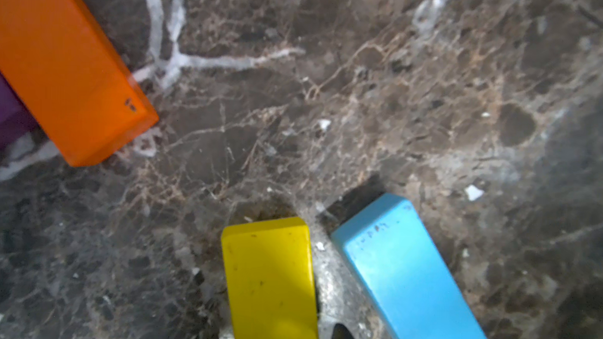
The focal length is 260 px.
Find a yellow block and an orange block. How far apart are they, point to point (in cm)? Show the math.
Yellow block: pixel (266, 249), depth ~ 8.8 cm
Orange block: pixel (18, 3), depth ~ 7.5 cm
Gap across the image ~ 10.0 cm
Depth gap = 8.8 - 7.5 = 1.3 cm
Straight-line distance = sqrt(gap across the image**2 + depth gap**2) = sqrt(10.0**2 + 1.3**2) = 10.1 cm
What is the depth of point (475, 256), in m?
0.110
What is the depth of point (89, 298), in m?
0.100
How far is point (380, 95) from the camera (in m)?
0.100
